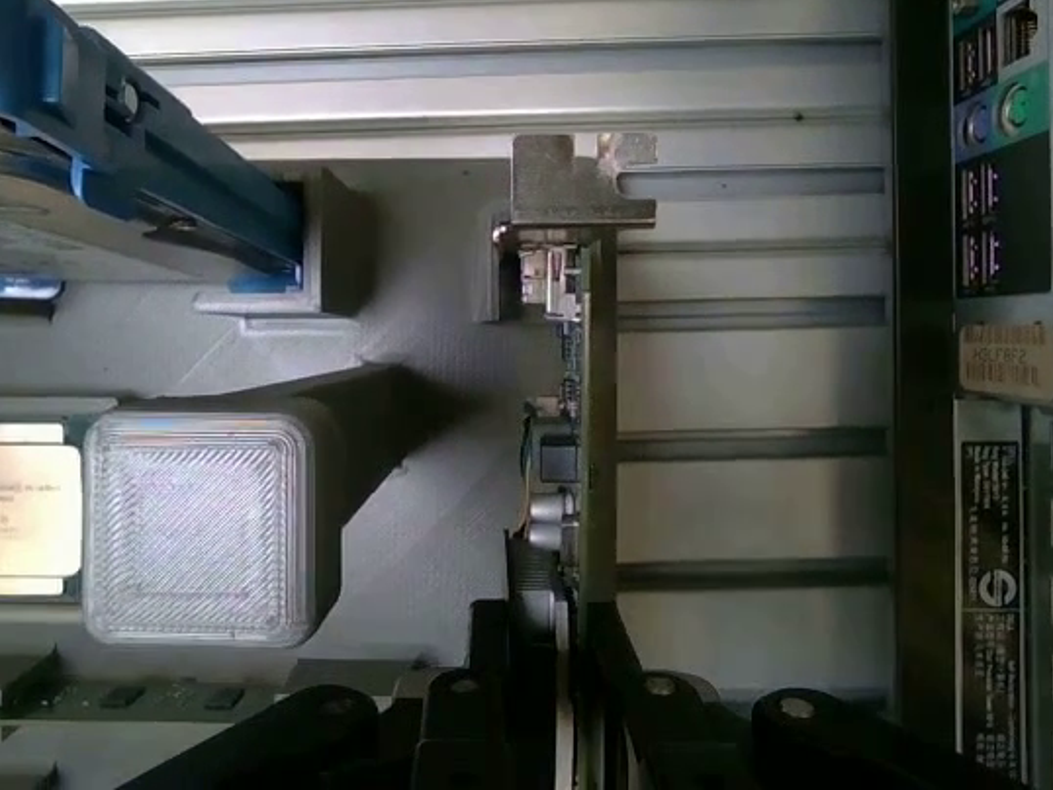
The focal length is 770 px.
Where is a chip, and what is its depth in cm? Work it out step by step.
Pixel: (4, 495)
Edges: (9, 444), (9, 575)
Apparent size = 575 - 444 = 131 px
Real size ≈ 3.7 cm
Distance = focal length · real size / apparent size = 770 · 3.7 / 131 = 21.7 cm
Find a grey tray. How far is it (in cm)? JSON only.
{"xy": [425, 438], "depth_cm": 22.9}
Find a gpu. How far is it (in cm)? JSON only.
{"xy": [594, 438], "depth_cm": 13.0}
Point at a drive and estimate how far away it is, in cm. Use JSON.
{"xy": [55, 104], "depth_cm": 8.5}
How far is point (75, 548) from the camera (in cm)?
21.6
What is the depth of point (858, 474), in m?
0.23
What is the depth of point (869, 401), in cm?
23.1
